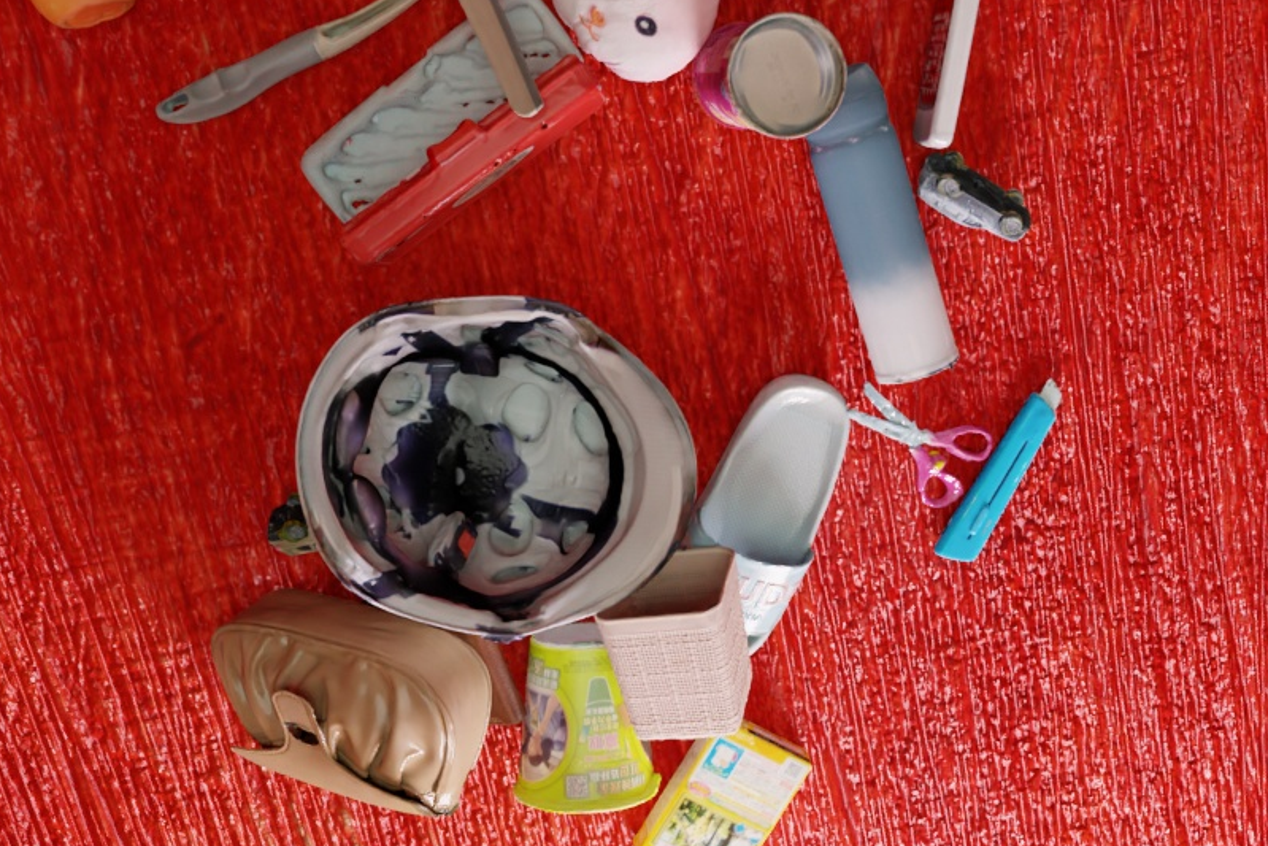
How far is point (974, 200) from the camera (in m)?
1.031
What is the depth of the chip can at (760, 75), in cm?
92.1
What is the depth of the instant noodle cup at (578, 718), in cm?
109.2
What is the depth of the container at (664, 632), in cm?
103.4
